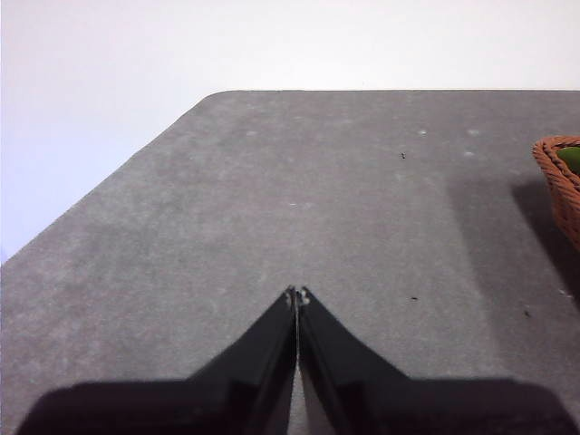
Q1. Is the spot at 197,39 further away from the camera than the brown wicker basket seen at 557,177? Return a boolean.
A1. true

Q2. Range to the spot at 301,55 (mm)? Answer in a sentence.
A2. Relative to the camera, the spot at 301,55 sits at a depth of 713 mm.

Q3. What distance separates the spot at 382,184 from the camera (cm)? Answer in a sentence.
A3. In camera coordinates, the spot at 382,184 has a depth of 44.4 cm.

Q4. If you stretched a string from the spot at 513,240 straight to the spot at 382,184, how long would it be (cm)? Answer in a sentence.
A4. In the real scene, the spot at 513,240 and the spot at 382,184 are separated by 14.1 cm, point to point.

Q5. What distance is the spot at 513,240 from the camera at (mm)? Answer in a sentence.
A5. The spot at 513,240 lies at roughly 351 mm from the camera.

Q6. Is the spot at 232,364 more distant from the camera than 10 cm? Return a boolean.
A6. false

